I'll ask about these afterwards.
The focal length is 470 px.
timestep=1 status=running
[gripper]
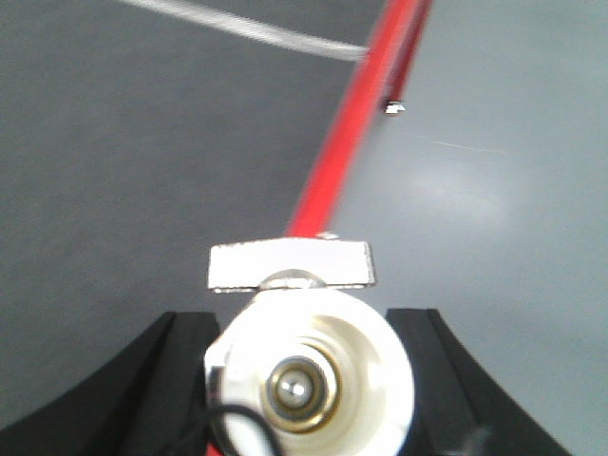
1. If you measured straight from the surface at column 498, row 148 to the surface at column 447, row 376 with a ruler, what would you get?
1.558 meters
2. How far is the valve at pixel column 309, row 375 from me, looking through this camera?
Depth: 0.110 meters.
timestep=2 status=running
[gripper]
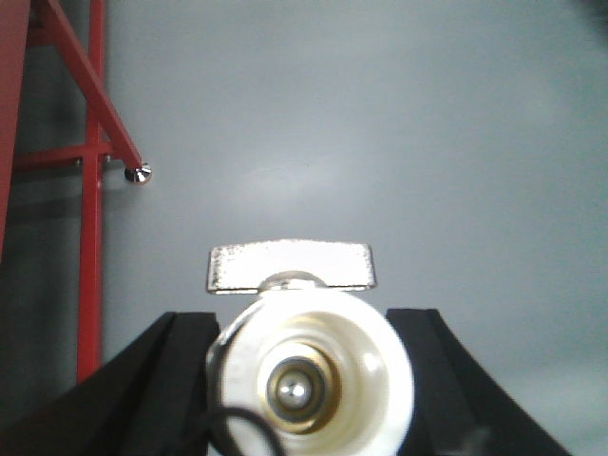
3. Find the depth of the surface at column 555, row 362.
Depth: 1.148 meters.
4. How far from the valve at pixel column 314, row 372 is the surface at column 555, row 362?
I get 1.185 meters.
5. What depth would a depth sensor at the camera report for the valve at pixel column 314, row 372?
The depth is 0.192 meters.
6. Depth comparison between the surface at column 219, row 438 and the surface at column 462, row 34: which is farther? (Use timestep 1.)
The more distant is the surface at column 462, row 34.
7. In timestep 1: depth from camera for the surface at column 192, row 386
Roughly 0.094 meters.
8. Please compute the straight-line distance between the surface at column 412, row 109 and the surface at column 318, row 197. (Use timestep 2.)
Somewhere around 0.461 meters.
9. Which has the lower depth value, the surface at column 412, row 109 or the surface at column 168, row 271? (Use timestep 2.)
The surface at column 168, row 271 sits closer.
